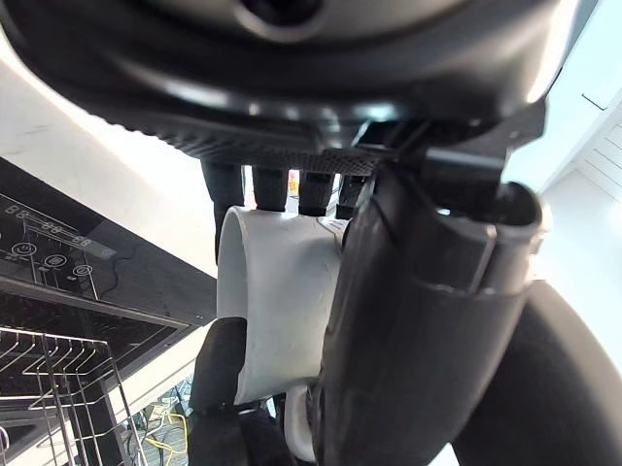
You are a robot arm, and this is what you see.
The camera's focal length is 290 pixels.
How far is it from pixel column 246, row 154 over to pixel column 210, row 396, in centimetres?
9.4 centimetres

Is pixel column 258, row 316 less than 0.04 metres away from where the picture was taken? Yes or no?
No

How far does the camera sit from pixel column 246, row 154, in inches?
3.0 inches

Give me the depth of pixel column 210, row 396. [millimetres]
114 millimetres

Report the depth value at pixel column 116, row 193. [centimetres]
20.6 centimetres

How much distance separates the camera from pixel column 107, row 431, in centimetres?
39.7 centimetres

